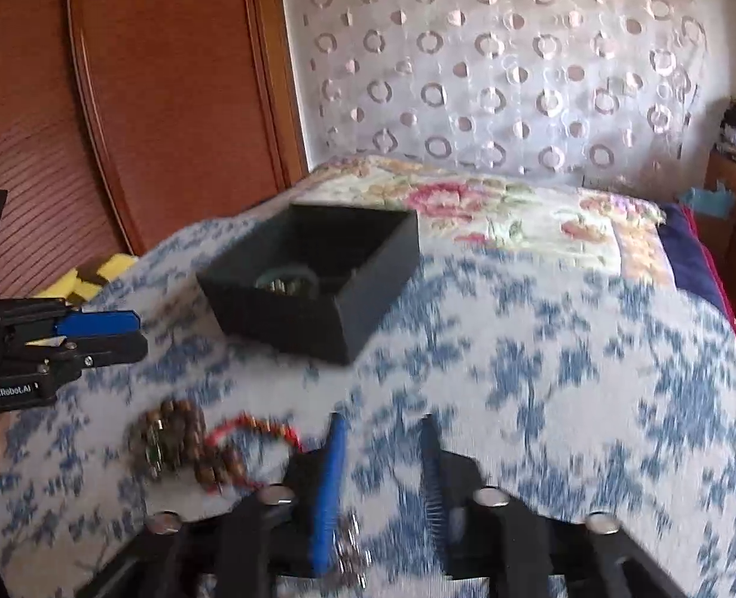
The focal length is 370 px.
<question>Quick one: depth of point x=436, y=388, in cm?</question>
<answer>21.5</answer>
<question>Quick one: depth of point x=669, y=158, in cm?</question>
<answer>137.8</answer>
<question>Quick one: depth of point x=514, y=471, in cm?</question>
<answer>16.3</answer>
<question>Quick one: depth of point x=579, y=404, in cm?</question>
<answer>18.8</answer>
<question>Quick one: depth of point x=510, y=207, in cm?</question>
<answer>109.6</answer>
